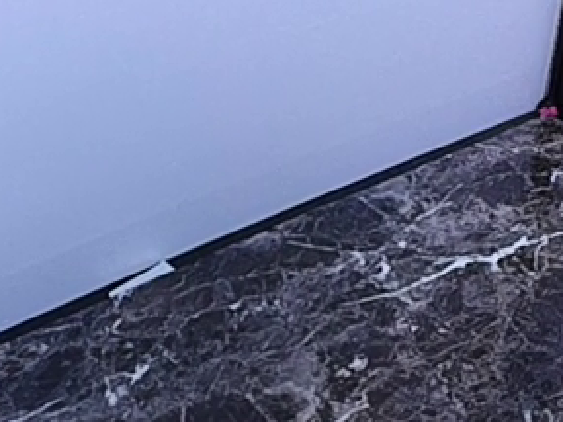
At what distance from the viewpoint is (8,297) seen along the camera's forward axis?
0.514 m

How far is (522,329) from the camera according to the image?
496 millimetres

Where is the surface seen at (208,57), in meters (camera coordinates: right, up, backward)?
(-0.056, 0.122, -0.523)

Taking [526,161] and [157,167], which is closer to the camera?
[157,167]

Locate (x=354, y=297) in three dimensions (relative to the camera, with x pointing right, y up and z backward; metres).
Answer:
(0.058, -0.068, -0.527)

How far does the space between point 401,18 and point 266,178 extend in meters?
0.203

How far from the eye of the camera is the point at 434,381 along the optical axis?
456mm

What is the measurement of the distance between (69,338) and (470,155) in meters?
0.453

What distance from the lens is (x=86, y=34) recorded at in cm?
45.6

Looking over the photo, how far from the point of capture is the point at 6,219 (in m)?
0.483

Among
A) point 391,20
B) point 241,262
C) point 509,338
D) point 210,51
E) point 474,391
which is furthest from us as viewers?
point 391,20

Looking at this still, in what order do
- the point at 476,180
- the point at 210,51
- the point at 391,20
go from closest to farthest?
the point at 210,51 → the point at 391,20 → the point at 476,180

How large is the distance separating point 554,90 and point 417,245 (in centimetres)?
39.5

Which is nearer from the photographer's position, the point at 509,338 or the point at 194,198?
the point at 509,338

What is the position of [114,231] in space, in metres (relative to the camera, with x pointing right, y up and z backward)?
(-0.139, -0.016, -0.549)

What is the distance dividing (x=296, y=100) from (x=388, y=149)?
5.72 inches

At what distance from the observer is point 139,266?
0.581m

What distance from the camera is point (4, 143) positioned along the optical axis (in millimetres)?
454

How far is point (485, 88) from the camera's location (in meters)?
0.750

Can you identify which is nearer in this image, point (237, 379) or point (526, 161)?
point (237, 379)

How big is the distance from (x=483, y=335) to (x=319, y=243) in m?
0.166

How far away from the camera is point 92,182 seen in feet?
1.687

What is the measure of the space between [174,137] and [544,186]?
14.76 inches
